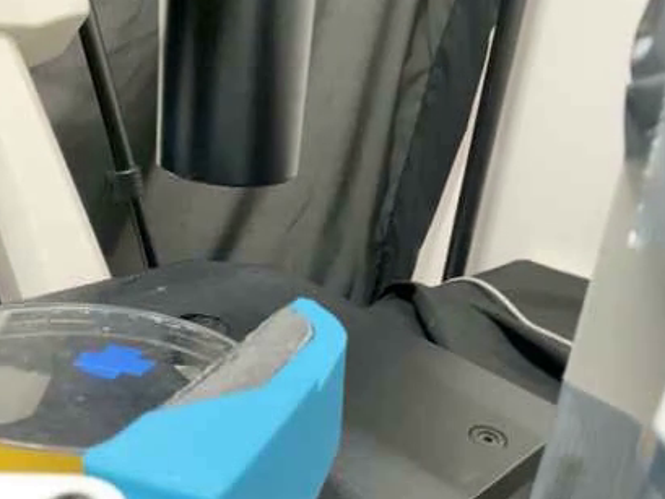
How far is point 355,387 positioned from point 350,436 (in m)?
0.030

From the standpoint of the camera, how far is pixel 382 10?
92.9 cm

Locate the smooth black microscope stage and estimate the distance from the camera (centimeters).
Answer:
(428, 421), 24.7 centimeters

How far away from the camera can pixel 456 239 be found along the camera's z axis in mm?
983

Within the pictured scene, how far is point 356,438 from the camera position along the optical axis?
0.234 metres

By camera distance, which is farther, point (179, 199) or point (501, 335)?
point (179, 199)

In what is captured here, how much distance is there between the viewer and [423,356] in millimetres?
289

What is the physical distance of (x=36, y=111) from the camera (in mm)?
345

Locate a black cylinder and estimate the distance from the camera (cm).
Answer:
(236,52), 19.3 cm

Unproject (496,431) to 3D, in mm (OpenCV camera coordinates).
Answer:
(56, 62, 246)

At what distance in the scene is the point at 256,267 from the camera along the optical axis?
0.345m

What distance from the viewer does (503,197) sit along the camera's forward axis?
99.6cm

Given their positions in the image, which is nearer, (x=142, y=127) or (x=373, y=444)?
(x=373, y=444)

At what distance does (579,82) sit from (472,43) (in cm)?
14.3

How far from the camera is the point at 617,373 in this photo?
0.132 metres

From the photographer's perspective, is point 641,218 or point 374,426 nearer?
point 641,218

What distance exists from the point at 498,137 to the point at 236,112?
839 mm

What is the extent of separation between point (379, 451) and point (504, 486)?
40 mm

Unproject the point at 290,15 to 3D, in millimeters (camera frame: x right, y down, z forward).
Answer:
(-12, -65, 196)

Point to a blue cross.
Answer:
[113, 361]
